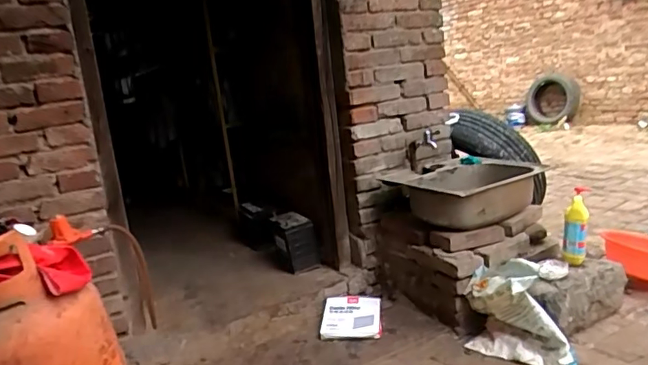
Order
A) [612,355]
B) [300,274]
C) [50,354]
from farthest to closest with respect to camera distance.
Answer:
[300,274], [612,355], [50,354]

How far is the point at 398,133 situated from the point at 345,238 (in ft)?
1.425

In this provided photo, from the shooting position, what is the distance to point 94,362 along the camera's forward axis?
3.645 ft

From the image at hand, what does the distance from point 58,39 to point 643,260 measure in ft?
6.450

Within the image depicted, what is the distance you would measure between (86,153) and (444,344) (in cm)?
120.5

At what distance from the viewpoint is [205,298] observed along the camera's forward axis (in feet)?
6.264

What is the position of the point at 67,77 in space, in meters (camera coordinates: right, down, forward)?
(-0.717, -0.294, 1.429)

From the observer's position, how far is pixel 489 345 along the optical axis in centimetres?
149.5

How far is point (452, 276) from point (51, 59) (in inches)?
51.84

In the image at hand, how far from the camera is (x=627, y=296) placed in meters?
1.656

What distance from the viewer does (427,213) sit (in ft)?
5.651

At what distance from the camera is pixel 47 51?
1391 mm

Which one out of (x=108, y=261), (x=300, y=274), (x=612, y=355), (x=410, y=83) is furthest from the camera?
(x=300, y=274)

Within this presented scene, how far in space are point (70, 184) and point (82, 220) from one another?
0.369 feet

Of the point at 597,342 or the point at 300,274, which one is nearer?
the point at 597,342

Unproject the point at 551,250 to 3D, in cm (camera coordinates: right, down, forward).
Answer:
(74.8, 22.2, 168.0)

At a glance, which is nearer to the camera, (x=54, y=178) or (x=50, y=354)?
(x=50, y=354)

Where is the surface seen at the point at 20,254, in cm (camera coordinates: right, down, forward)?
(-62.5, 14.8, 105.1)

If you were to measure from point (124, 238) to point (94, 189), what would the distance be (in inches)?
7.47

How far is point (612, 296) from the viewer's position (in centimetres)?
152.1

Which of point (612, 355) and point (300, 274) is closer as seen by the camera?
point (612, 355)

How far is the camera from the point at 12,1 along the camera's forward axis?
137.4 centimetres

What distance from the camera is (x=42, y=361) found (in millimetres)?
1032
